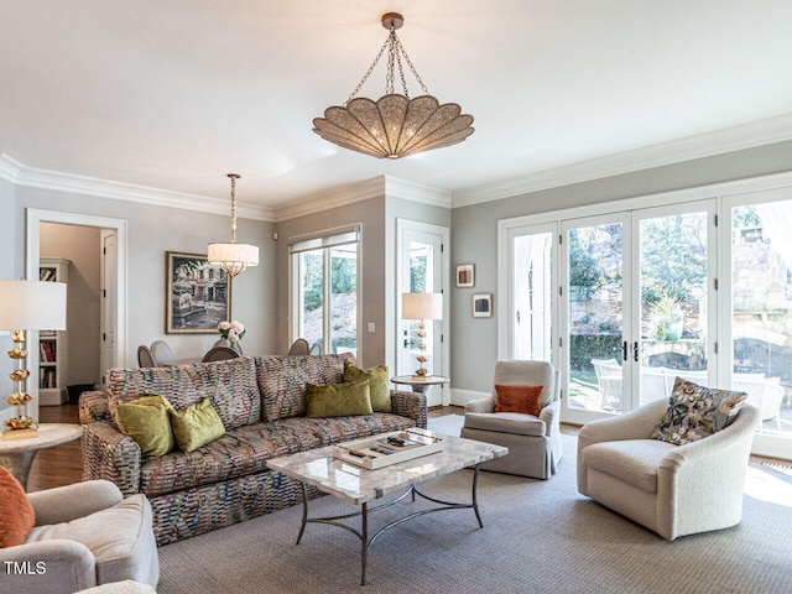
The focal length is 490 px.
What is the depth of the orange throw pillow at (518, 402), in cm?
405.9
